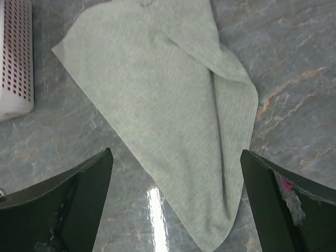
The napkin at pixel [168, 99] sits 9.8 in from the gripper's fingertips.
